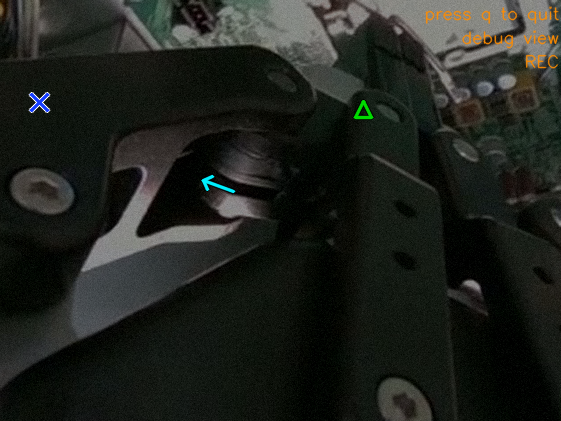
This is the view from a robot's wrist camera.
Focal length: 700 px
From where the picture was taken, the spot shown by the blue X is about 87 millimeters away.
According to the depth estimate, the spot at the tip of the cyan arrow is 116 millimeters from the camera.
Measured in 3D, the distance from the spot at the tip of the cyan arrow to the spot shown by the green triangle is 30 millimeters.
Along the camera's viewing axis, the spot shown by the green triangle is 121 millimeters out.
